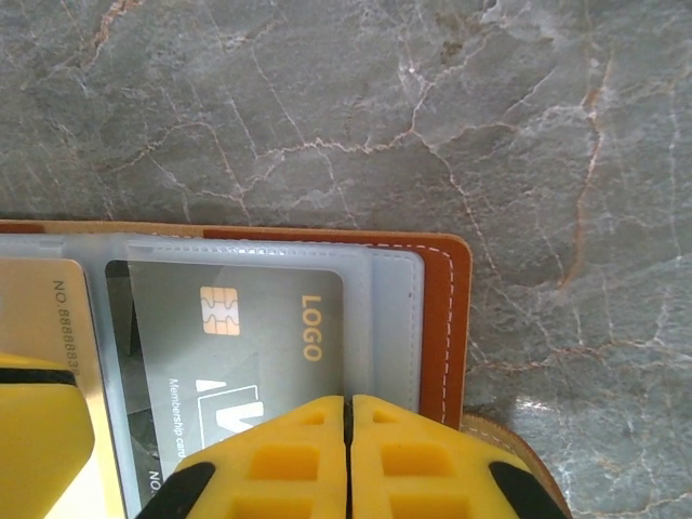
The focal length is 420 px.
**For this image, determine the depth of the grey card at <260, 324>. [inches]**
3.5 inches

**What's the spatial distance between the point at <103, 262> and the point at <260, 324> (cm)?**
3.8 centimeters

